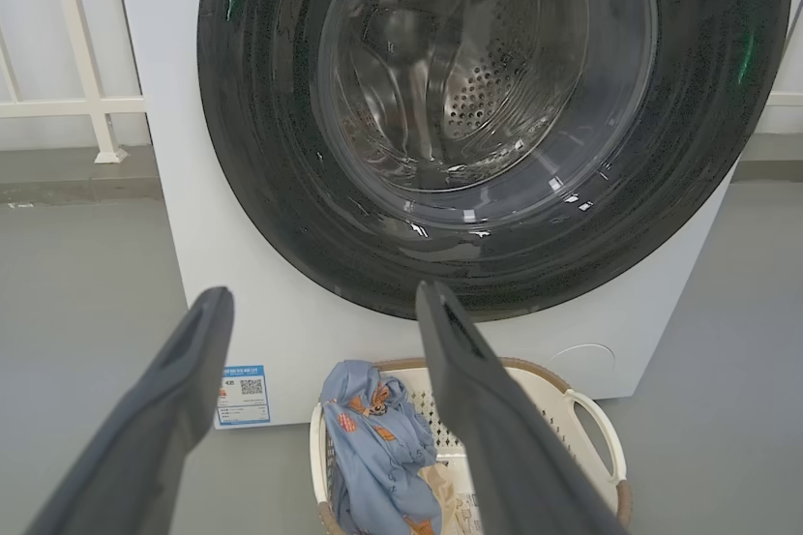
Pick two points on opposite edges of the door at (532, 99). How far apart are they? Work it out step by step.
Real size ~ 46.2 cm
Endpoints: (201, 99), (766, 99)
Apparent size = 766 - 201 = 565 px
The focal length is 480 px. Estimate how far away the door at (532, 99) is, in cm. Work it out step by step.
Depth = focal length * real size / apparent size = 480 * 46.2 / 565 = 39.2 cm
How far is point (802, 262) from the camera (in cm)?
91.8
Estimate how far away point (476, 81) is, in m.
0.465
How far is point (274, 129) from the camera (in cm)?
39.7
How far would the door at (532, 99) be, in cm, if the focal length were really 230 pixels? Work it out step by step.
Depth = focal length * real size / apparent size = 230 * 46.2 / 565 = 18.8 cm
